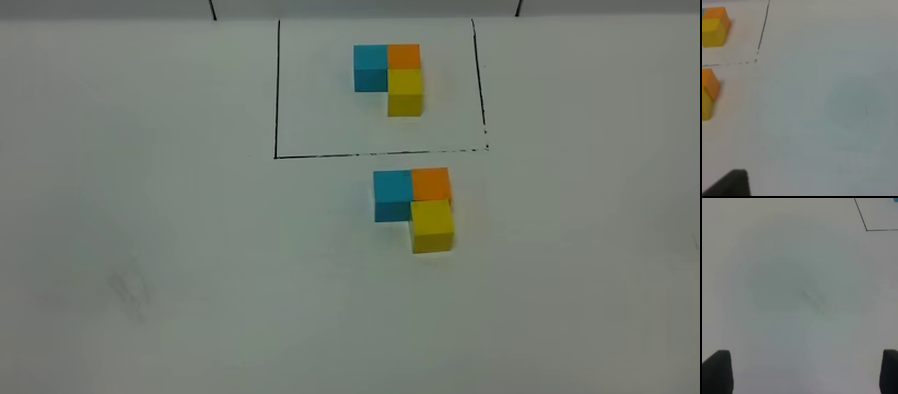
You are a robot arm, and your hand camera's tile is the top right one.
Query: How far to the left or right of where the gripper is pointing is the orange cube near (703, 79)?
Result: left: 21.3 centimetres
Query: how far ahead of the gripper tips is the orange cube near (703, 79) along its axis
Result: approx. 33.8 centimetres
